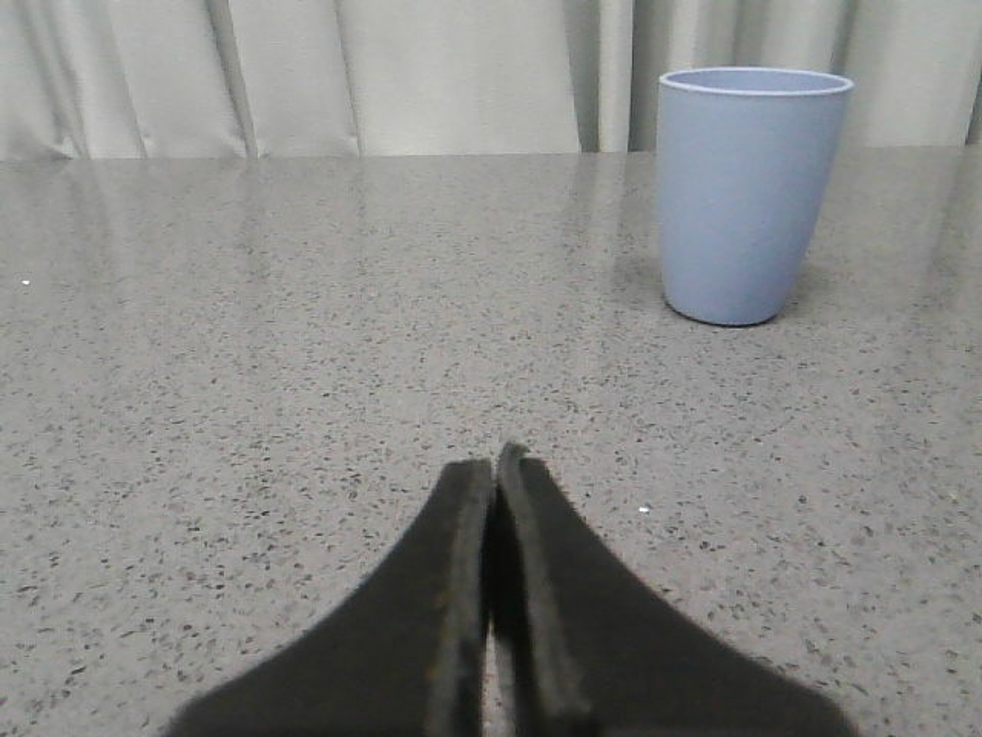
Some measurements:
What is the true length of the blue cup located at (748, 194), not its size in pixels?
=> Looks like 12 cm.
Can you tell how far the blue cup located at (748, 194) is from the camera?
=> It's about 31 cm away.
